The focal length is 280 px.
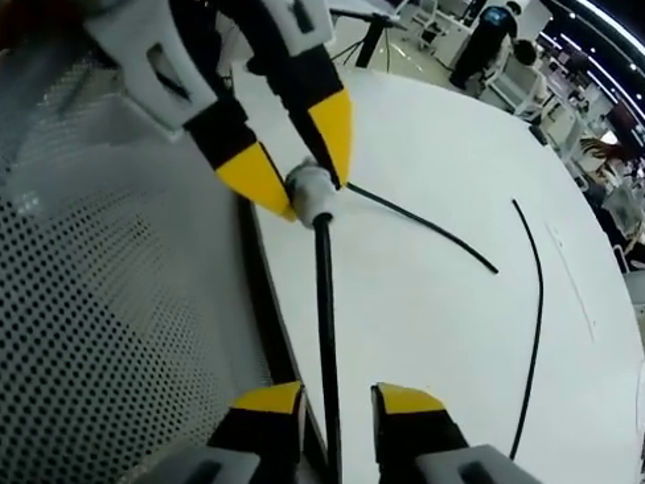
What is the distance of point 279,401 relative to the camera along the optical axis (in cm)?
8.3

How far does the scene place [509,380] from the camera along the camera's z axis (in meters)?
0.26

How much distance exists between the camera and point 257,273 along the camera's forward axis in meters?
0.26

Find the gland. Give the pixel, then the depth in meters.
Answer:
(308, 189), 0.113 meters

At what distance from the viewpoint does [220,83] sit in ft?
0.27

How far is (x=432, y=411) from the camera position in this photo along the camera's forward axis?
7.3 centimetres

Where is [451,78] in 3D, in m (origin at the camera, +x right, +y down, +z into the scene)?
(1.629, -2.191, 2.936)

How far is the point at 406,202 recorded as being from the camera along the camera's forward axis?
1.143 ft

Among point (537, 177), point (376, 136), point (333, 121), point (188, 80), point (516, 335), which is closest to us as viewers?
point (188, 80)

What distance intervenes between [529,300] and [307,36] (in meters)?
0.44

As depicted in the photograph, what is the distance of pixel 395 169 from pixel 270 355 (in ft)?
0.96

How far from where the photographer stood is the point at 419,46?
3.56 m

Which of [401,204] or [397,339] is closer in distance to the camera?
[397,339]

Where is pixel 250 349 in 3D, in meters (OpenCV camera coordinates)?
(-0.061, 0.088, 0.215)

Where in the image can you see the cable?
(324,315)

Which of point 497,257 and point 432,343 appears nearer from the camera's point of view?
point 432,343

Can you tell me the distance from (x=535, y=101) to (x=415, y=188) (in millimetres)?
2527

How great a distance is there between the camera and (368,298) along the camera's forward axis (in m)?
0.27

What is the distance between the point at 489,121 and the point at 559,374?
2.234 feet
